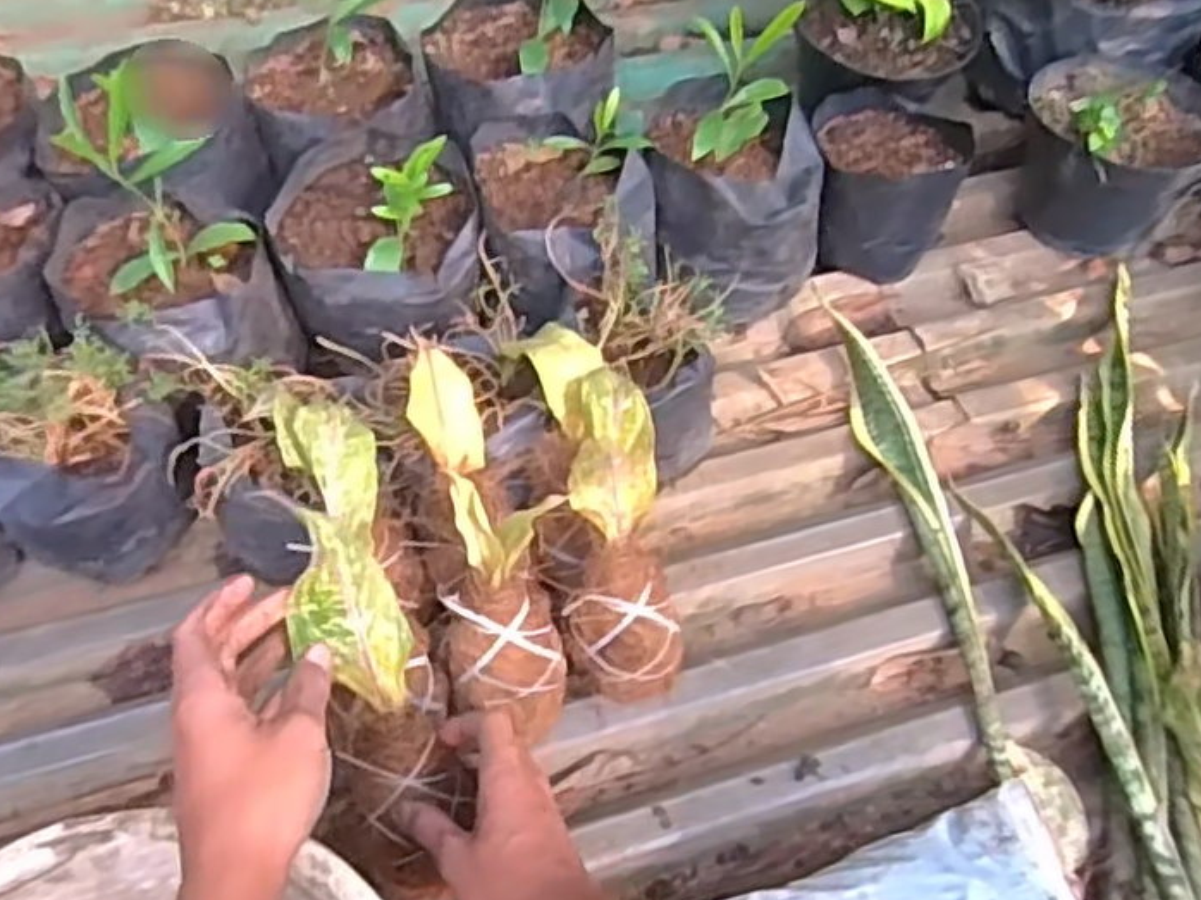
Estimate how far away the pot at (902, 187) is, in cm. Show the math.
Edge pixels: (877, 89), (877, 285)
Physical span ≈ 17.7 cm
Span in pixels = 285 - 89 = 196 px
Focal length ≈ 1090 px
Depth = focal length * physical span / span in pixels = 1090 * 17.7 / 196 = 98.4 cm
